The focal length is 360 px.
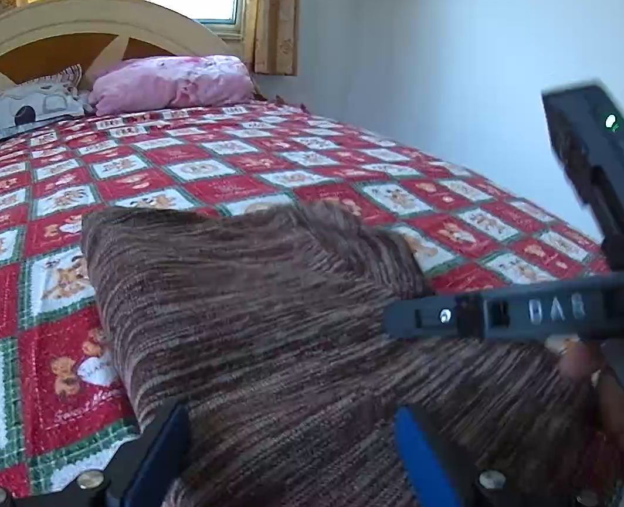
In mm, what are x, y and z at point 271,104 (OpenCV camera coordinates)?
(-136, -546, 1223)

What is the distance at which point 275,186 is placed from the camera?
425mm

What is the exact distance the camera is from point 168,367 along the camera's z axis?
129 millimetres

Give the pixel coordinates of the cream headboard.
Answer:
(25,33)

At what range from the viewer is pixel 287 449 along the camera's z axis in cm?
10.8

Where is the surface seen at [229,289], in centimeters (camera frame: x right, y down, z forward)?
(-4.2, 1.8, 18.0)

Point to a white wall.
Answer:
(477,62)

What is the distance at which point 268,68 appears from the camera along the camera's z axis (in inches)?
62.46

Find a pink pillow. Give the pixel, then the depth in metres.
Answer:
[170, 82], 1.042 metres

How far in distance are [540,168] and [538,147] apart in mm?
89

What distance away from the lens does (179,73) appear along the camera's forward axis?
1.065 meters

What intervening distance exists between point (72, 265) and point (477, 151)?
162.7cm

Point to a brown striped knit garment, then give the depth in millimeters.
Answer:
(276, 337), 157 millimeters

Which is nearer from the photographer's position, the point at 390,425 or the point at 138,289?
the point at 390,425

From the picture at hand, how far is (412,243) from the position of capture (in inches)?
13.49

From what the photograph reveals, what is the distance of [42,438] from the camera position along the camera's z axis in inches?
4.60

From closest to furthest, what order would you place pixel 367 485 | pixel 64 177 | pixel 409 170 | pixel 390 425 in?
pixel 367 485, pixel 390 425, pixel 64 177, pixel 409 170

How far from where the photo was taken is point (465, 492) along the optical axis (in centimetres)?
6.2

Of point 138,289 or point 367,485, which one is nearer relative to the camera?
point 367,485

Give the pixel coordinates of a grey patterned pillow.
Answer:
(7, 115)

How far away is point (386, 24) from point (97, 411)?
6.896 feet

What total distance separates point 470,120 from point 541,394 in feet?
5.276
